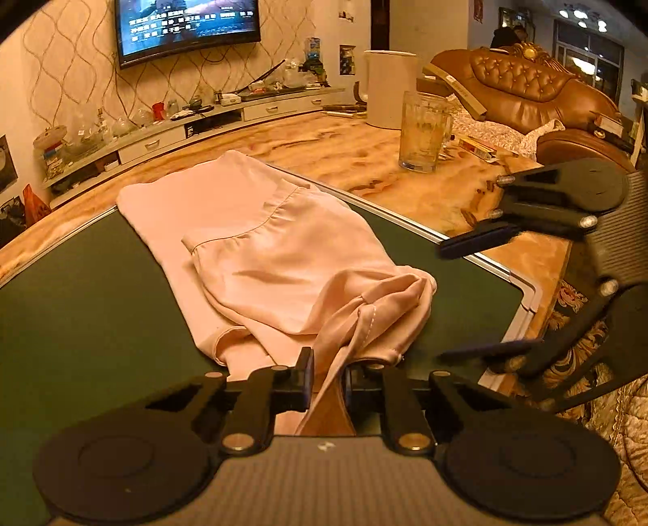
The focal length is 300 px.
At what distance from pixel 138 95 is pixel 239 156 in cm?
182.3

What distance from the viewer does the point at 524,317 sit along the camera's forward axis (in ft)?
0.792

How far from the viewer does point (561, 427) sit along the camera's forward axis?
1.98 inches

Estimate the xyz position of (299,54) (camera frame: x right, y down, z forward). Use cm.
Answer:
(-23.5, -192.1, 202.7)

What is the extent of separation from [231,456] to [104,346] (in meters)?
0.274

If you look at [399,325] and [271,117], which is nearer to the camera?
[399,325]

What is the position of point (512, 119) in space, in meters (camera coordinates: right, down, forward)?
(1.018, -0.882, 1.255)

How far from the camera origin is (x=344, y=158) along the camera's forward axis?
1.873ft

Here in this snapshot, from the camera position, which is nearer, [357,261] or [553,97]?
[357,261]

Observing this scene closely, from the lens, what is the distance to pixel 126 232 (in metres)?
0.390

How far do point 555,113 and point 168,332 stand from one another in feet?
6.194

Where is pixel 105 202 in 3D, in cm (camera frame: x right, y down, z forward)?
(-48.9, -17.3, 52.2)

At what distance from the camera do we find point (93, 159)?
1354mm

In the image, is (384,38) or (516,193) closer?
(516,193)

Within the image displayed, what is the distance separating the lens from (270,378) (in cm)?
9.7

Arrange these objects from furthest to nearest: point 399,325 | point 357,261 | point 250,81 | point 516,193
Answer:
point 250,81 > point 357,261 > point 399,325 > point 516,193

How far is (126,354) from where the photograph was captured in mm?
231

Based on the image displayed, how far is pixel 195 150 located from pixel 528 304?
0.804 m

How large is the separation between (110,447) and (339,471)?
0.049m

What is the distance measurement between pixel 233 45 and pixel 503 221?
8.103ft

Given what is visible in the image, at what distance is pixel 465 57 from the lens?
1.397m

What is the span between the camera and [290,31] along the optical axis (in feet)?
6.069

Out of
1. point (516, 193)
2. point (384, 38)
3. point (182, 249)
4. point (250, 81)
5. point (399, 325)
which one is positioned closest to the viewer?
point (516, 193)
